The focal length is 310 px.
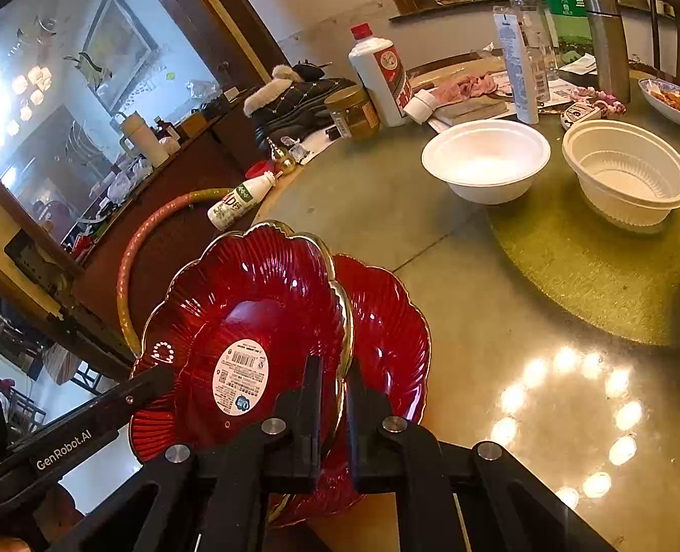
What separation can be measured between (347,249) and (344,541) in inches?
11.84

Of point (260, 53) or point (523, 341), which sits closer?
point (523, 341)

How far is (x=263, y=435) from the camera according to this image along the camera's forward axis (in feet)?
0.238

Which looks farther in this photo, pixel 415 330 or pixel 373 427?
pixel 415 330

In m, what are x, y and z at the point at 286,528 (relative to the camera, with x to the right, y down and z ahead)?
(-0.040, 0.200, 0.184)

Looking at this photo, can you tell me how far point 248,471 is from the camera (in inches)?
2.33

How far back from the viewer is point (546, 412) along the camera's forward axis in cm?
17.0

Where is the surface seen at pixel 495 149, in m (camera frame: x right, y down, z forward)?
(0.172, -0.140, 0.295)

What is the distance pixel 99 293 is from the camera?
0.874 m

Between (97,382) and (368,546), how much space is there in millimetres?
2562

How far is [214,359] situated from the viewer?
0.586ft

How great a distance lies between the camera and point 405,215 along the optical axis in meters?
0.361

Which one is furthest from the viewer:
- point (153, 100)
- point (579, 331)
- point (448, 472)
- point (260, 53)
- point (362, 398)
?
point (260, 53)

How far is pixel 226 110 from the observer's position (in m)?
1.226

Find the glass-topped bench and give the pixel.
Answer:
(499, 320)

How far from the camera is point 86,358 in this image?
2.878ft

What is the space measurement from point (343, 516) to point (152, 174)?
1.262 metres

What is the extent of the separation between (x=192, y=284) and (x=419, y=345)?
0.484 feet
